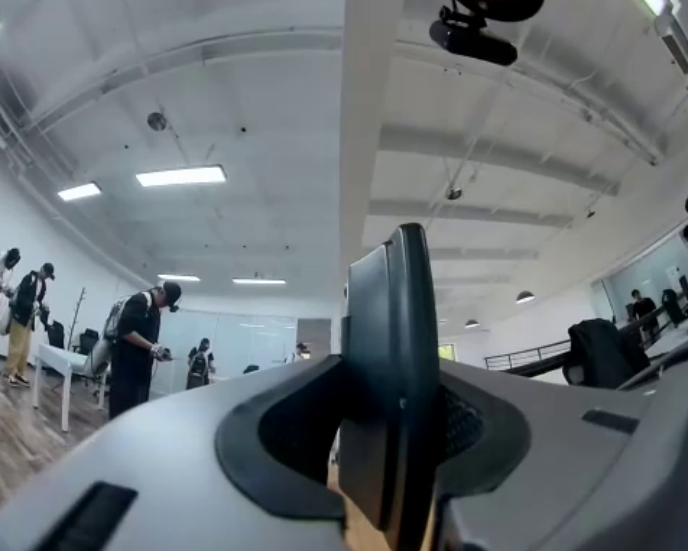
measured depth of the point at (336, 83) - 1.92 m.
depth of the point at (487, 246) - 5.10 m.
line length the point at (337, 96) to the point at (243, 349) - 6.13 m.
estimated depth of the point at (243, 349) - 5.77 m.
